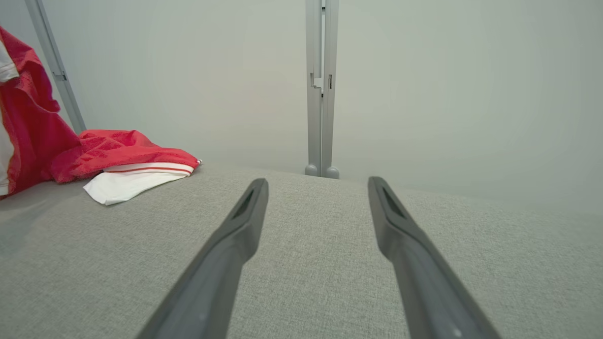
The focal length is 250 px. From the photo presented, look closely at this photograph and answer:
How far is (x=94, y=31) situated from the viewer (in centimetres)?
82.0

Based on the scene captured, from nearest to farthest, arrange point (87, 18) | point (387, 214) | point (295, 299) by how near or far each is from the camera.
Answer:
point (387, 214) < point (295, 299) < point (87, 18)

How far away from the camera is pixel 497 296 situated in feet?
0.705

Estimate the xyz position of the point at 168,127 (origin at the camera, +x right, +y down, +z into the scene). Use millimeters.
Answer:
(-469, -148, 893)

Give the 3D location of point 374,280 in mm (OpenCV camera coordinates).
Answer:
(68, 104, 233)

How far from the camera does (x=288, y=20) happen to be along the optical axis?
2.004ft

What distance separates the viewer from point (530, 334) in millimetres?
184

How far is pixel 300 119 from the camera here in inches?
28.08

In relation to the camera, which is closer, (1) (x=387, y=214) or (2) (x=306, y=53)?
(1) (x=387, y=214)

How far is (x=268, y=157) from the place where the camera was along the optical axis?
0.806m

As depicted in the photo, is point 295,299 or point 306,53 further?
point 306,53

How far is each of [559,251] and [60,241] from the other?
0.570m

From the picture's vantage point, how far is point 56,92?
0.928 meters

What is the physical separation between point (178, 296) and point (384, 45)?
0.633m

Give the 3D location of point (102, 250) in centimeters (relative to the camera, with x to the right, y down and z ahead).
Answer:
(-21.9, 8.9, 27.7)

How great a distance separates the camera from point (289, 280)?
0.774 ft

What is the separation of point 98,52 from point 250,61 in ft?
1.953

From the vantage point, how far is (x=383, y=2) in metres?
0.529

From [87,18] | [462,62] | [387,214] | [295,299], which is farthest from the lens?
[87,18]

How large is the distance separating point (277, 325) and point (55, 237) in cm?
29.9

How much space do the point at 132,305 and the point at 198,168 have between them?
11.22 inches

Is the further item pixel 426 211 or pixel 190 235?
pixel 426 211

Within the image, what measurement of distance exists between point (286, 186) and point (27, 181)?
17.62 inches
